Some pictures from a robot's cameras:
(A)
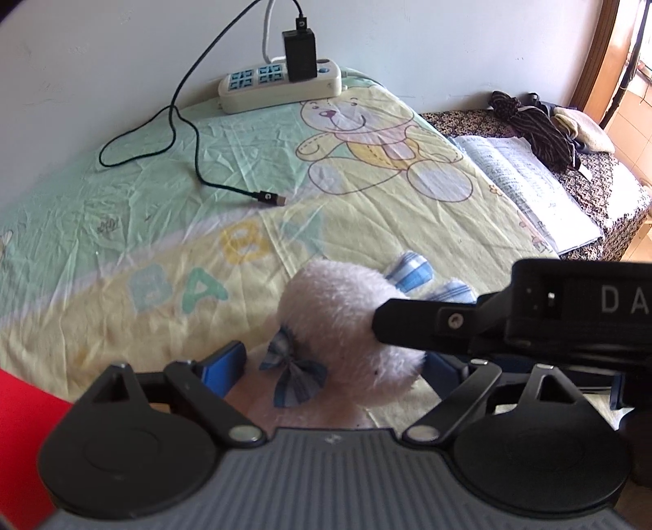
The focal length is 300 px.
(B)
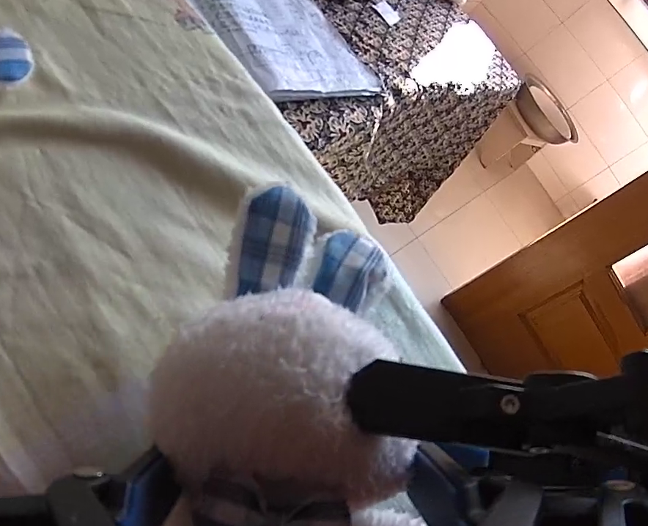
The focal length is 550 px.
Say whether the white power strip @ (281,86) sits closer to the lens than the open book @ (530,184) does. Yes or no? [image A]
Yes.
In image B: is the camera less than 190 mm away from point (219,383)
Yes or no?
Yes.
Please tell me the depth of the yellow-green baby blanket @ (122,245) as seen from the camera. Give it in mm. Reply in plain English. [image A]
The picture puts the yellow-green baby blanket @ (122,245) at a depth of 227 mm.
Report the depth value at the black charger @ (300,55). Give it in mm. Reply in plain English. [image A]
The distance from the camera to the black charger @ (300,55) comes out to 298 mm.
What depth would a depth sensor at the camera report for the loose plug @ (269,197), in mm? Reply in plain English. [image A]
The camera sees the loose plug @ (269,197) at a depth of 249 mm.
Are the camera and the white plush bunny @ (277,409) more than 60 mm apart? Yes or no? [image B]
Yes.
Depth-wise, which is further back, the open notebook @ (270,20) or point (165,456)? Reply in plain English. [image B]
Between the open notebook @ (270,20) and point (165,456), the object deeper in the scene is the open notebook @ (270,20).
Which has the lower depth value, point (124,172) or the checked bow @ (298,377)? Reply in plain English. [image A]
Point (124,172) and the checked bow @ (298,377) differ in depth, and the closer of them is the checked bow @ (298,377).
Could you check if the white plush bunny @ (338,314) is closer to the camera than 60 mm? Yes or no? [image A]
No.
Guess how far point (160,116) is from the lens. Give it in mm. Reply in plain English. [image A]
The scene depth at point (160,116) is 361 mm.
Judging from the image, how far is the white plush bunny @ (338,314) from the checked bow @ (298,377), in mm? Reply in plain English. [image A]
The checked bow @ (298,377) lies at a distance from the white plush bunny @ (338,314) of about 34 mm.
